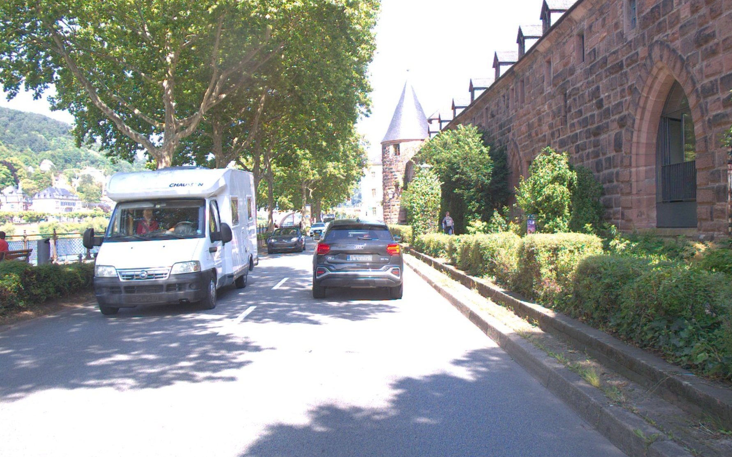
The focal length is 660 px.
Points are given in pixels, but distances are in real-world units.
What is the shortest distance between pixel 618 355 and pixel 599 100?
752 inches

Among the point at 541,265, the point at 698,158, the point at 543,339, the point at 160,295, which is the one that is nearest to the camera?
the point at 543,339

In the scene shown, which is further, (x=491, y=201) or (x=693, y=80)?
(x=491, y=201)

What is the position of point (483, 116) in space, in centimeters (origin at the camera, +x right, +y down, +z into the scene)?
(753, -690, 4258)

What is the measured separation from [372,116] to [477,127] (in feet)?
53.2

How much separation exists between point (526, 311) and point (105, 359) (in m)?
5.46

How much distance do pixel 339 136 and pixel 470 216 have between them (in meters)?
25.7

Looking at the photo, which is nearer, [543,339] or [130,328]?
[543,339]

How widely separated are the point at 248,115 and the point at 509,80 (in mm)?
18771

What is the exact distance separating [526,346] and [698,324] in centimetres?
224

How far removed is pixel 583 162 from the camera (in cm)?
2526

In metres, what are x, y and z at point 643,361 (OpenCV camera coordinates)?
(2.28, 1.04, 5.46)

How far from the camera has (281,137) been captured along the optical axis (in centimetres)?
5739

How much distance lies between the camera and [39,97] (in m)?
30.7

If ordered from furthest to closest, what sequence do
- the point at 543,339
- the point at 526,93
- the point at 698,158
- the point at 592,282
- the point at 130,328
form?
1. the point at 526,93
2. the point at 698,158
3. the point at 130,328
4. the point at 543,339
5. the point at 592,282

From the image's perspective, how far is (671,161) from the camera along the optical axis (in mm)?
20353

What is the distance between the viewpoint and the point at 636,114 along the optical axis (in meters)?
20.6

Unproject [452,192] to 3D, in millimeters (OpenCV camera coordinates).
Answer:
(4961, -1981, 38078)

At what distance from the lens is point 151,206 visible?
499 inches

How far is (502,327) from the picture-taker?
848cm

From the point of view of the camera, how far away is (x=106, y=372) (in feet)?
22.7

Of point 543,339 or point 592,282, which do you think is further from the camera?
point 543,339

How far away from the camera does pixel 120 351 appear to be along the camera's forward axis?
8.23 m
